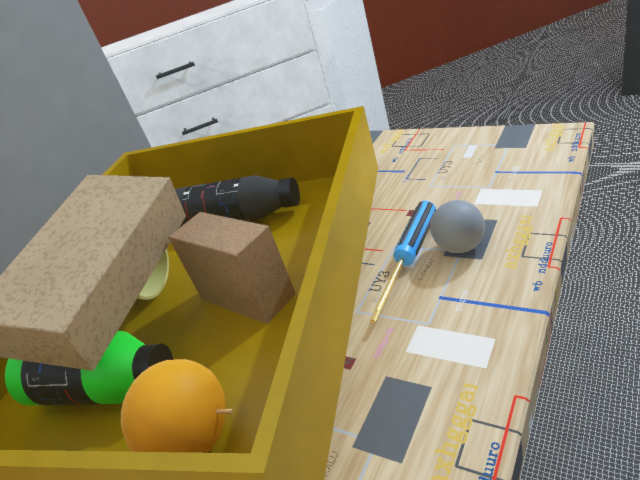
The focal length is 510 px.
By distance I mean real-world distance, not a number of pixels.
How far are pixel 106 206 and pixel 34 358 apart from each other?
0.122 metres

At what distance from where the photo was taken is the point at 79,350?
32.7 centimetres

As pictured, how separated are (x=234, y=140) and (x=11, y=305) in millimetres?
304

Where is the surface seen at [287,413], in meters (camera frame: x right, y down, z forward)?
(-0.016, 0.086, 0.251)

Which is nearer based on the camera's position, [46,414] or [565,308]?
[46,414]

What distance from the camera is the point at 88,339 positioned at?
0.335m

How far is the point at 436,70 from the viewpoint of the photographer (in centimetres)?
297.6

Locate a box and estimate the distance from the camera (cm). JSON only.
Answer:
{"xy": [86, 270], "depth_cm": 34.9}

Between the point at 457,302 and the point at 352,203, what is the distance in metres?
0.122

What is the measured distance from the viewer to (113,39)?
8.129ft

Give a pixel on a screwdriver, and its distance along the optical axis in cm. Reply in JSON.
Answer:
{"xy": [408, 245], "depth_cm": 41.6}

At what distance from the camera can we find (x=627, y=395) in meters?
1.088

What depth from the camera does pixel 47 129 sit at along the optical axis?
0.751 metres

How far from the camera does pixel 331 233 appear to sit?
36.2cm

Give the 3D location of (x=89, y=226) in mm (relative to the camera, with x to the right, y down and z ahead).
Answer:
(-174, -10, 384)

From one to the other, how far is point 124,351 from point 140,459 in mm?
129

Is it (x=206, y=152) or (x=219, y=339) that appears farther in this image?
(x=206, y=152)

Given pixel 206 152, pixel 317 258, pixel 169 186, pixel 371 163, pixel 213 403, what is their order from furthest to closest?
pixel 206 152 → pixel 371 163 → pixel 169 186 → pixel 317 258 → pixel 213 403

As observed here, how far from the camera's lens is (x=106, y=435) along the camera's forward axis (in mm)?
358
